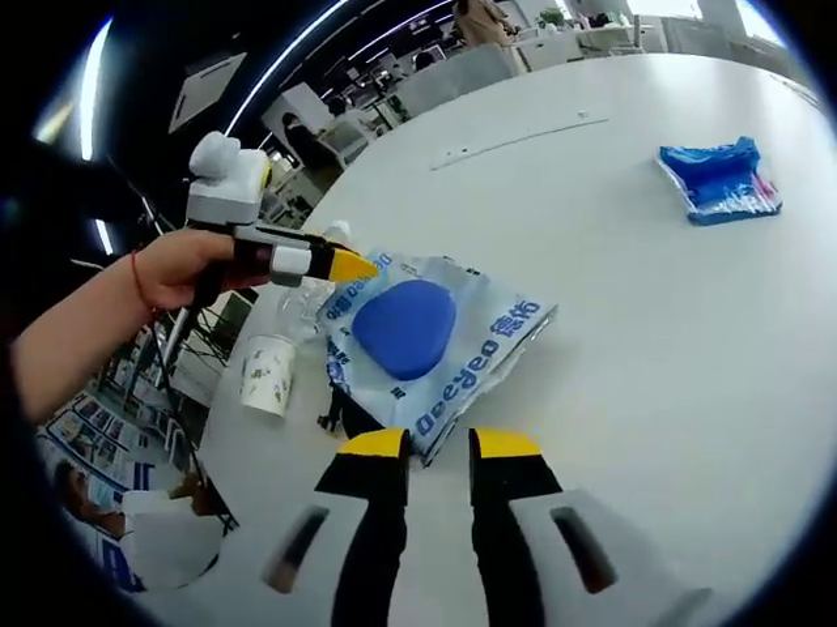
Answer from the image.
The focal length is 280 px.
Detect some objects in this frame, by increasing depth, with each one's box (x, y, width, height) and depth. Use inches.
blue and white plastic package: [319, 251, 238, 214]; 5.7 in
small black object: [318, 384, 65, 55]; 7.6 in
white paper cup: [241, 336, 55, 81]; 9.6 in

